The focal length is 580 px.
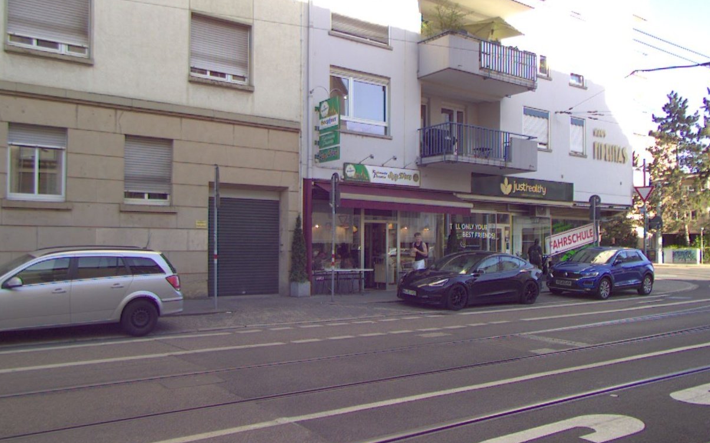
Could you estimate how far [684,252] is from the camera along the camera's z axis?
57.6m

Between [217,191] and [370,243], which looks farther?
[370,243]

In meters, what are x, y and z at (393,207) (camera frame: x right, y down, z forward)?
(1.26, -0.45, 19.25)

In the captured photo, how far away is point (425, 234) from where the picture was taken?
812 inches

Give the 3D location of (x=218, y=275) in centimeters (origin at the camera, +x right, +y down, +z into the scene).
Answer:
(-370, 141, 1544)

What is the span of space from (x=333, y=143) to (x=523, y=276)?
6466 millimetres

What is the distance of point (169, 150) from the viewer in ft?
47.2

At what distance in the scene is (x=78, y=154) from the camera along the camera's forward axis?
13070mm

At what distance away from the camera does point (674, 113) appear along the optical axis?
59.3 m

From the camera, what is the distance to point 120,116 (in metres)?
13.7

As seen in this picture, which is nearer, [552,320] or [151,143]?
[552,320]

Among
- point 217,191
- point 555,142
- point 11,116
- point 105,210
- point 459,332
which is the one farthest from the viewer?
point 555,142

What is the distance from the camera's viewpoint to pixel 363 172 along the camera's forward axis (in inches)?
708

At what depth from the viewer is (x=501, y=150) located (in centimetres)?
2183

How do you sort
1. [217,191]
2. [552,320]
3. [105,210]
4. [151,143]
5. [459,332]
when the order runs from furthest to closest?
[217,191] → [151,143] → [105,210] → [552,320] → [459,332]

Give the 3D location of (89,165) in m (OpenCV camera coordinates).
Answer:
(-6.18, -1.25, 13.22)

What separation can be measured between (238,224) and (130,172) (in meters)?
3.18

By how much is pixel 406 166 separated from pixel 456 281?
17.4 feet

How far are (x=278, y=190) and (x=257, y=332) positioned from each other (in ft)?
23.3

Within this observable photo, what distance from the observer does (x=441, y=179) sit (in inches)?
790

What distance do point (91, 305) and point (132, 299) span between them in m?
0.69

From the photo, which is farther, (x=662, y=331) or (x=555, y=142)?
(x=555, y=142)

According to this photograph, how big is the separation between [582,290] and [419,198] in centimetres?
610
